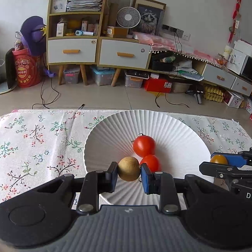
The distance separating the white ribbed plate located at (113, 135) and the surface at (128, 135) is roughly 28 millimetres.
The tan longan located at (129, 168) sits 132 millimetres from the camera.
Seen from the camera, the surface at (153, 55) lies further off than the orange-yellow tomato located at (218, 160) by about 824 millimetres.
From where the picture was taken, the white ribbed plate located at (113, 135) is about 242 millimetres away.
Between the surface at (153, 186) and the surface at (128, 135), the greater distance from the camera belongs to the surface at (128, 135).
Of the surface at (85, 13) and the surface at (212, 120), the camera is farther from the surface at (85, 13).
